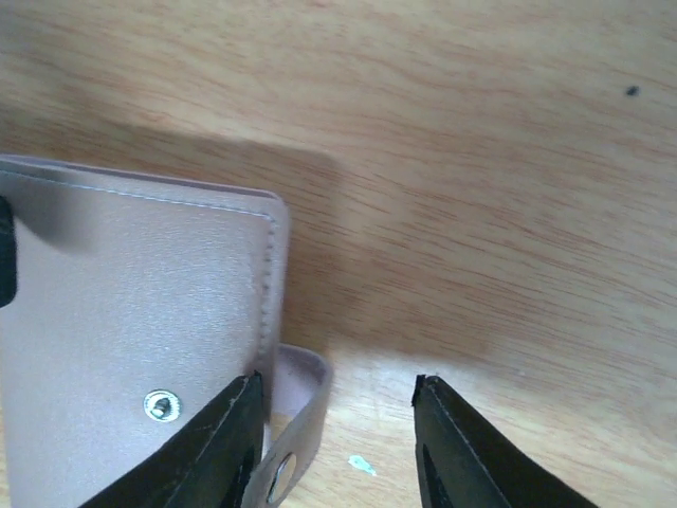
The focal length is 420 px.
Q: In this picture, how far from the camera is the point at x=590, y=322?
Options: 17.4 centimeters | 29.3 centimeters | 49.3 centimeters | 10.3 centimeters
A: 10.3 centimeters
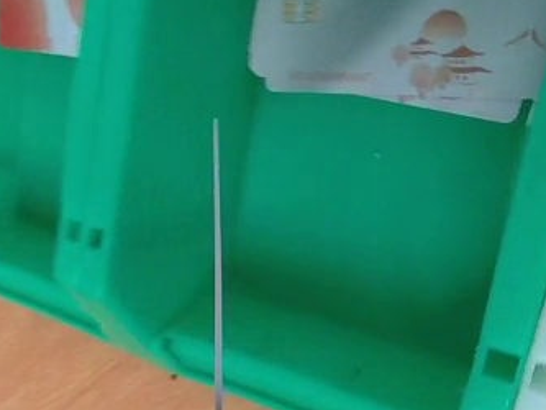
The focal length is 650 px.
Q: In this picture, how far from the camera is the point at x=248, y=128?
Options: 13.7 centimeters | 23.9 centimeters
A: 23.9 centimeters
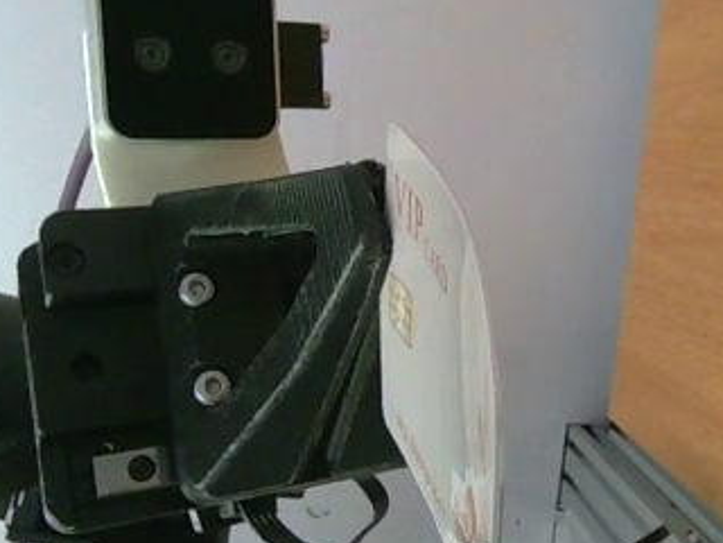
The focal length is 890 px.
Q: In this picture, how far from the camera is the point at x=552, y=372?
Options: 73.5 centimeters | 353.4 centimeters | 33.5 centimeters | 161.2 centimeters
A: 73.5 centimeters
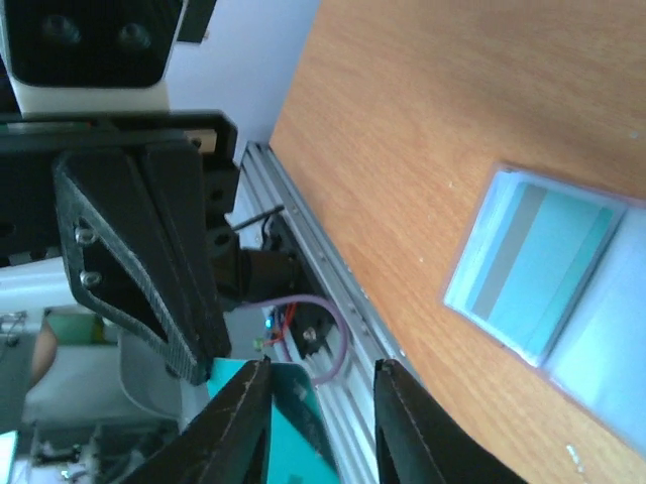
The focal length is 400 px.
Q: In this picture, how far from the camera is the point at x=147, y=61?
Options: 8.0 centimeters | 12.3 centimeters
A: 12.3 centimeters
